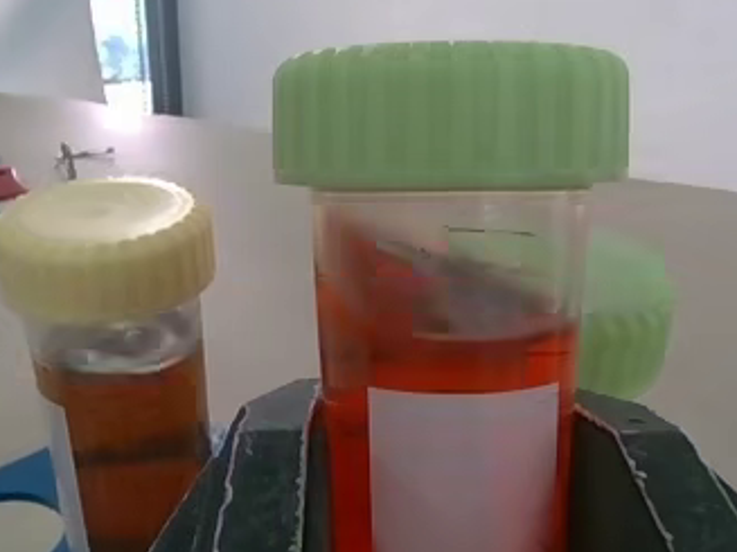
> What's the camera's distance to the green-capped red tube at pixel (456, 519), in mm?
79 millimetres
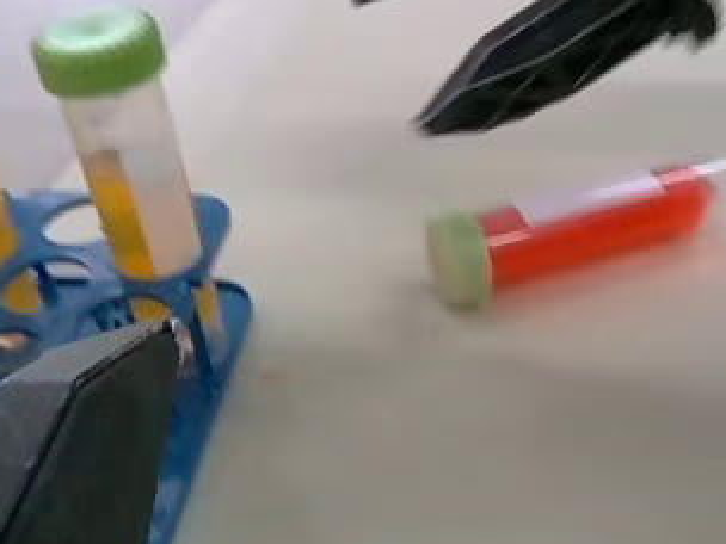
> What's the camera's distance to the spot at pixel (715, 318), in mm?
313 millimetres
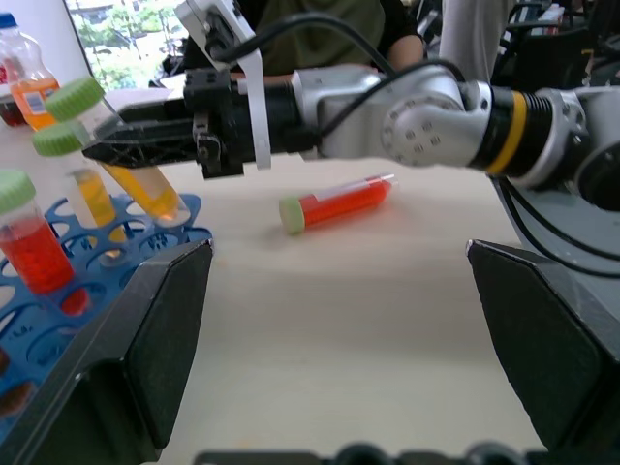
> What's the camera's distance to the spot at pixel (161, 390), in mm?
68 millimetres
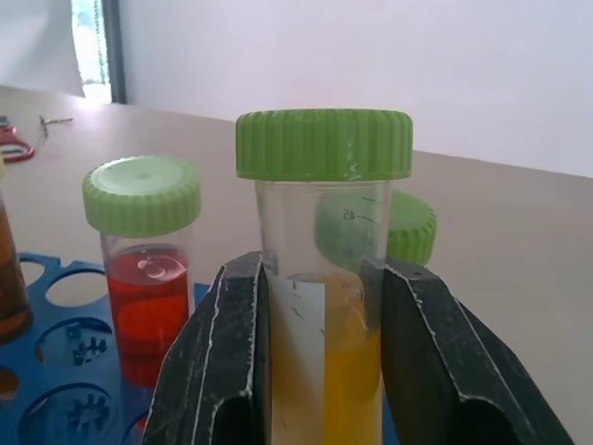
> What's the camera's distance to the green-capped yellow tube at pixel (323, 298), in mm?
81 millimetres
